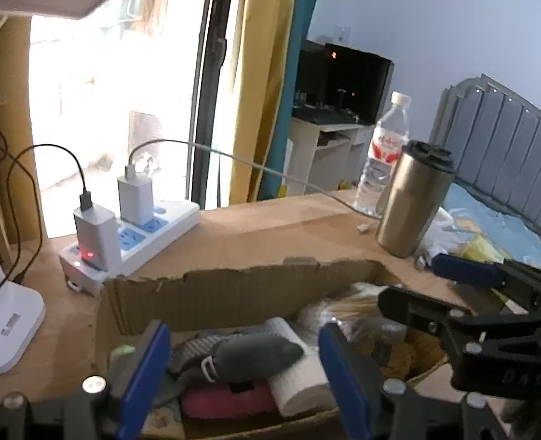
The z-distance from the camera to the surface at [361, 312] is 0.23 m.
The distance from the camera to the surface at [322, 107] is 1.62 m.
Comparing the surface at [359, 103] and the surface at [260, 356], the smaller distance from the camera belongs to the surface at [260, 356].
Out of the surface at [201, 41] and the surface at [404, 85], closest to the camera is the surface at [201, 41].
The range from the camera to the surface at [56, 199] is 1.56 m.
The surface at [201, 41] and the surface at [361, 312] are 1.13 m apart.
